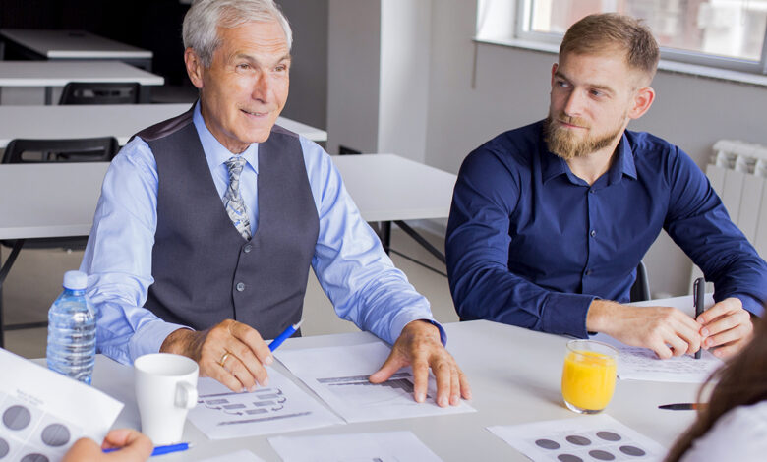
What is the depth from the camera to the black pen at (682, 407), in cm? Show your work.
Opposite edges: (657, 407), (701, 406)
Physical size parallel to the image plane ≈ 6.9 cm
Size in pixels = √((701 - 657)² + (407 - 406)²) = 44 px
Focal length ≈ 890 px
Depth = focal length × physical size / size in pixels = 890 × 6.9 / 44 = 139.6 cm
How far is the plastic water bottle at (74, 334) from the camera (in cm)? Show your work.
Opposite edges: (75, 270), (69, 378)
Physical size parallel to the image plane ≈ 15.7 cm
Size in pixels = √((75 - 69)² + (378 - 270)²) = 108 px
Depth = focal length × physical size / size in pixels = 890 × 15.7 / 108 = 129.4 cm
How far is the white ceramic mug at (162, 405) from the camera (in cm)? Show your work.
Opposite edges: (165, 353), (165, 445)
Physical size parallel to the image plane ≈ 12.0 cm
Size in pixels = 445 - 353 = 92 px
Depth = focal length × physical size / size in pixels = 890 × 12.0 / 92 = 116.1 cm
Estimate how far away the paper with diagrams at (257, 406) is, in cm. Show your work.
Opposite edges: (187, 419), (316, 400)
Physical size parallel to the image plane ≈ 18.9 cm
Size in pixels = √((316 - 187)² + (419 - 400)²) = 130 px
Depth = focal length × physical size / size in pixels = 890 × 18.9 / 130 = 129.4 cm
